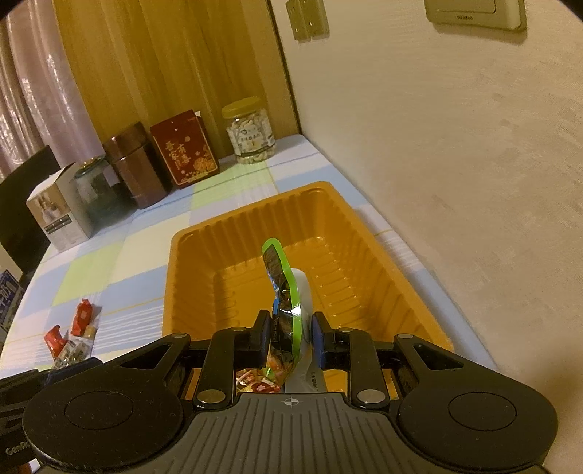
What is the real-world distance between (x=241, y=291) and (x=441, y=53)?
0.314 meters

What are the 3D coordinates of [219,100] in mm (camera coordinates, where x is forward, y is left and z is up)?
(562, 168, 363)

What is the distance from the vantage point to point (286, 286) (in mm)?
136

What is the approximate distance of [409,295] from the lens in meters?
0.191

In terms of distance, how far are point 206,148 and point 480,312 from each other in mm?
571

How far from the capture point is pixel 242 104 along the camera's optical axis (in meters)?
0.525

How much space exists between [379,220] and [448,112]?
209 mm

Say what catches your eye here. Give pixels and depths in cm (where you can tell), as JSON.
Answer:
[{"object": "green-edged snack packet", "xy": [282, 288], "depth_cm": 13.9}, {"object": "tray", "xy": [174, 256], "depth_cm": 29.7}, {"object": "white packet", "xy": [304, 288]}]

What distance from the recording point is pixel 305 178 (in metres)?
0.485

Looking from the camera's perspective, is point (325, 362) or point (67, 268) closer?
point (325, 362)

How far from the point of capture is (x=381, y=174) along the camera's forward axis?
324 mm

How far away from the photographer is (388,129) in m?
0.262

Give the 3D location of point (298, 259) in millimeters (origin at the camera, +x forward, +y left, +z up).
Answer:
(339, -11, -8)

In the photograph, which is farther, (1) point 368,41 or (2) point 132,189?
(2) point 132,189

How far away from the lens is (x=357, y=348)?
8.0cm

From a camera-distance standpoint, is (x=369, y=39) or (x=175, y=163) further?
(x=175, y=163)

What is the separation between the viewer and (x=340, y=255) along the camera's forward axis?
305 millimetres

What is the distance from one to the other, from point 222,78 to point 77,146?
0.417m
